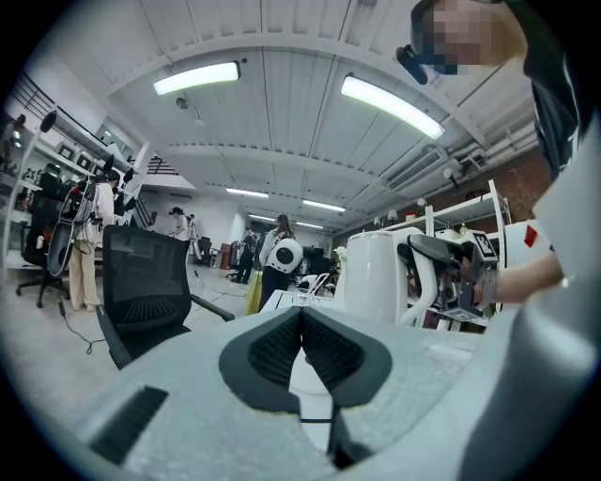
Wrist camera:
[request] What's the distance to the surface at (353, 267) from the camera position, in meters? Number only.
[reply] 0.281
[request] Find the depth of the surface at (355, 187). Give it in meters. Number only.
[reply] 3.335
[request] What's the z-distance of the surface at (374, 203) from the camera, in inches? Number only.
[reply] 153.4
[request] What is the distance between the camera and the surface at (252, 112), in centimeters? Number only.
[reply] 166.6
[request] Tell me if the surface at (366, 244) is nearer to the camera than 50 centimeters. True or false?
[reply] true
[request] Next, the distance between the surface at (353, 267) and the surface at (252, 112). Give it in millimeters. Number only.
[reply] 2547
